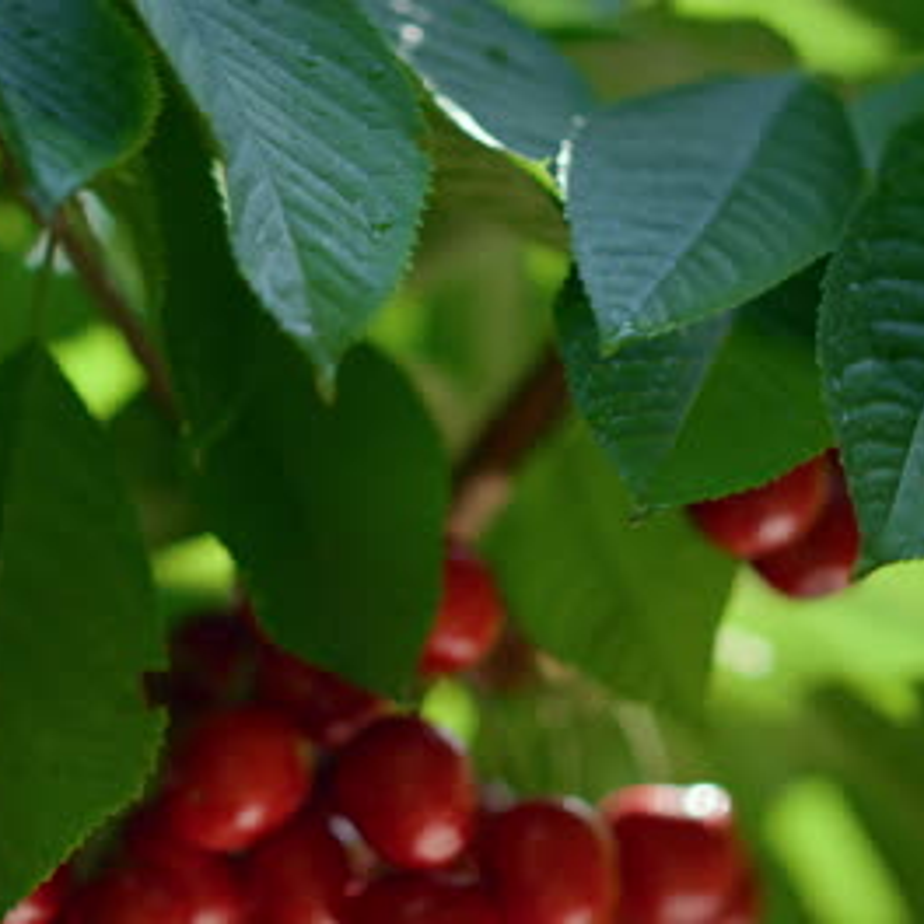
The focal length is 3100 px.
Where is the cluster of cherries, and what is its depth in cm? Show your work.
Pixel: (789, 530)
Endpoints: (691, 516), (859, 540)
Size in the image = √((859 − 691)² + (540 − 516)²) = 170 px
Real size ≈ 2.5 cm
Depth = focal length × real size ÷ size in the image = 3100 × 2.5 ÷ 170 = 45.6 cm
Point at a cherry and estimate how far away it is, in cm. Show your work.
Pixel: (236, 778)
Endpoints: (173, 831), (292, 726)
Size in the image = √((292 − 173)² + (831 − 726)²) = 159 px
Real size ≈ 2.4 cm
Depth = focal length × real size ÷ size in the image = 3100 × 2.4 ÷ 159 = 46.8 cm
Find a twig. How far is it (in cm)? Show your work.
Pixel: (505, 449)
Endpoints: (453, 537), (558, 355)
Size in the image = √((558 − 453)² + (537 − 355)²) = 210 px
Real size ≈ 3.7 cm
Depth = focal length × real size ÷ size in the image = 3100 × 3.7 ÷ 210 = 54.6 cm
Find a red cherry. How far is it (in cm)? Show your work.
Pixel: (407, 792)
Endpoints: (362, 733), (453, 859)
Size in the image = √((453 − 362)² + (859 − 733)²) = 155 px
Real size ≈ 2.3 cm
Depth = focal length × real size ÷ size in the image = 3100 × 2.3 ÷ 155 = 46.0 cm
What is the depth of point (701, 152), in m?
0.40
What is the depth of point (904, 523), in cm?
35.9
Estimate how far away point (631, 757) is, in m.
0.54
